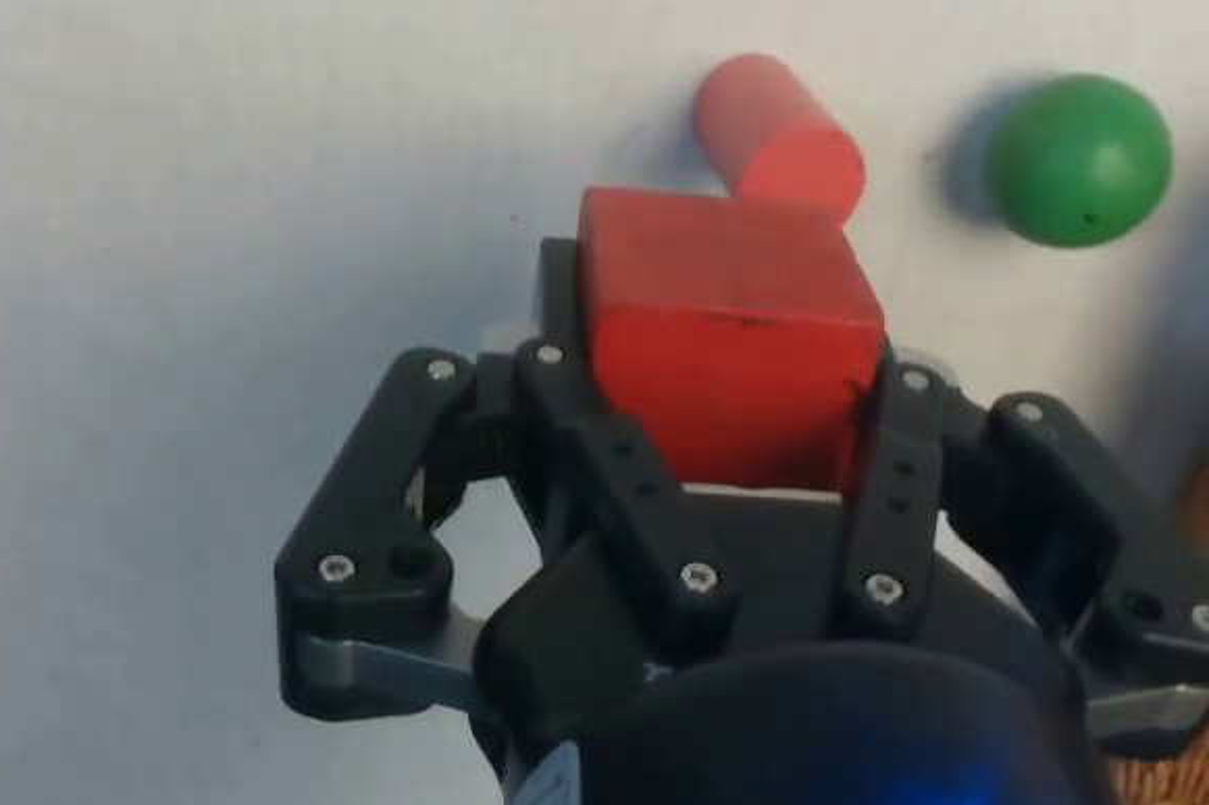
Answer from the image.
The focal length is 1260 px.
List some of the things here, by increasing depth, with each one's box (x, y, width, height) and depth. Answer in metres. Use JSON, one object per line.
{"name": "red cylinder", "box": [695, 54, 171, 169], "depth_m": 0.282}
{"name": "green ball", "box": [986, 75, 186, 173], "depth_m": 0.304}

